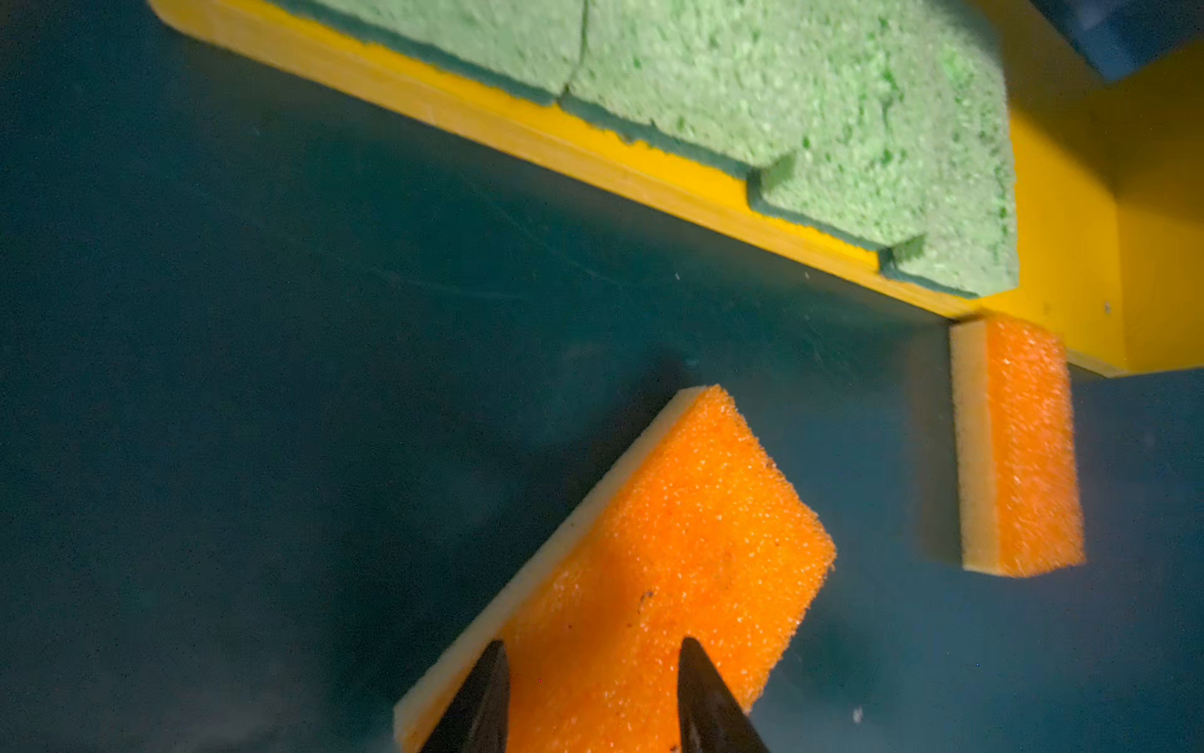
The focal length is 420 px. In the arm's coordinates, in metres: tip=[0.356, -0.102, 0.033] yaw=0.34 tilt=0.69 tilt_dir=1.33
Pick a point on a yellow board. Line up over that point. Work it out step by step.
Yellow board: pixel (1068, 296)
Spot straight below the gripper: (581, 651)
Error right in the image ≈ 0.315 m
Error up in the image ≈ 0.131 m
Image right, in the arm's axes = (cos(yaw), sin(yaw)) = (cos(0.34), sin(0.34)) = (0.943, 0.333)
Image up, in the arm's axes = (-sin(yaw), cos(yaw)) = (-0.333, 0.943)
Move = error right × image right + error up × image up = 0.315 × (0.943, 0.333) + 0.131 × (-0.333, 0.943) = (0.253, 0.228) m
Target = tip + move = (0.356, -0.102) + (0.253, 0.228) = (0.609, 0.126) m
Distance to move = √(0.253² + 0.228²) = 0.341 m
Lined up before moving (within 0.02 m)? 0.341 ≥ 0.02, so no
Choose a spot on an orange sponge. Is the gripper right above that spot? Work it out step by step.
Orange sponge: pixel (1022, 513)
Spot straight below the gripper: (581, 651)
Error right in the image ≈ 0.222 m
Error up in the image ≈ 0.018 m
Image right, in the arm's axes = (cos(yaw), sin(yaw)) = (cos(0.34), sin(0.34)) = (0.943, 0.333)
Image up, in the arm's axes = (-sin(yaw), cos(yaw)) = (-0.333, 0.943)
Move = error right × image right + error up × image up = 0.222 × (0.943, 0.333) + 0.018 × (-0.333, 0.943) = (0.203, 0.091) m
Target = tip + move = (0.356, -0.102) + (0.203, 0.091) = (0.559, -0.011) m
Distance to move = √(0.203² + 0.091²) = 0.222 m
Lined up (within 0.02 m)? 0.222 ≥ 0.02, so no
